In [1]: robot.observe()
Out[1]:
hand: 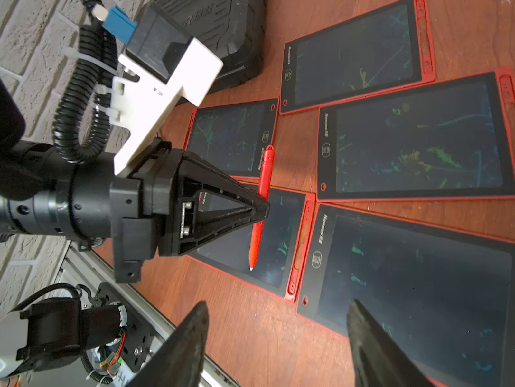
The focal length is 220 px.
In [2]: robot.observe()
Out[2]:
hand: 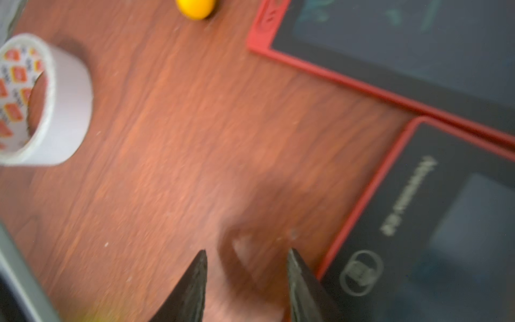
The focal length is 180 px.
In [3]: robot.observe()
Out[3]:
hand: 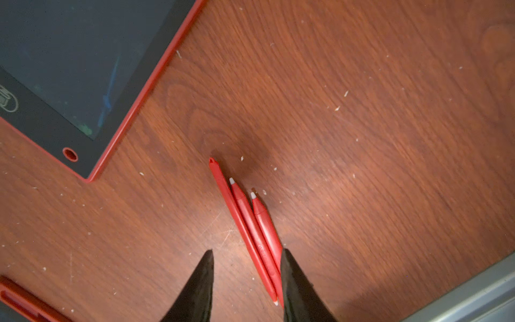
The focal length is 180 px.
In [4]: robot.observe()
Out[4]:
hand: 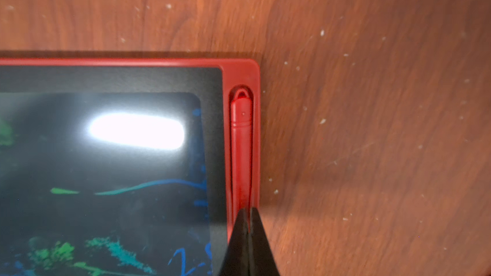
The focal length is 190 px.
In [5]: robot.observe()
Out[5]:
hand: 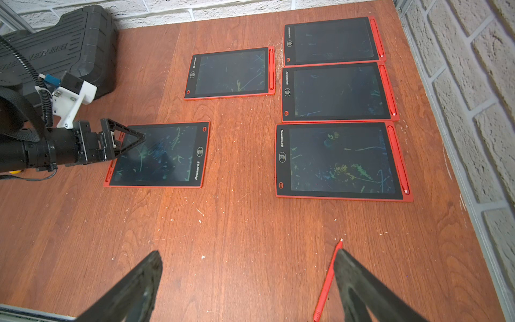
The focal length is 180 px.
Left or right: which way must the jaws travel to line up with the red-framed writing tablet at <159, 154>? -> left
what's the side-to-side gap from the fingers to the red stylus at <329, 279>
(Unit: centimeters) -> 11.9 right
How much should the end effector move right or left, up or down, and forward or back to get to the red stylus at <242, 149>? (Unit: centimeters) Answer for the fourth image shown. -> 0.5 left, 3.6 up, 0.6 forward
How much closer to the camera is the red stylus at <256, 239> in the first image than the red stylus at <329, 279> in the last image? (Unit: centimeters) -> 4.7
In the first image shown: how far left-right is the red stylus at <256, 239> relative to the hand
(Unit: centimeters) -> 2.7 left
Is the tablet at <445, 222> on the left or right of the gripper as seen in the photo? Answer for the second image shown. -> right
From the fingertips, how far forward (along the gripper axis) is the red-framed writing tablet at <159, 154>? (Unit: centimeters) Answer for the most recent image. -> 28.2
